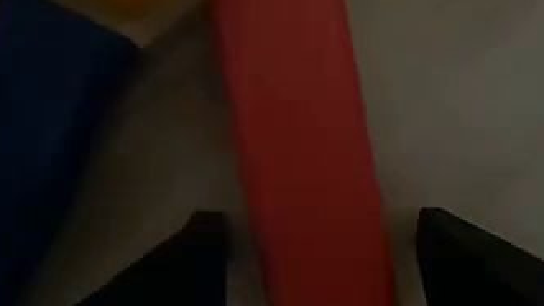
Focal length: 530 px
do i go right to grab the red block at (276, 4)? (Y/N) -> N
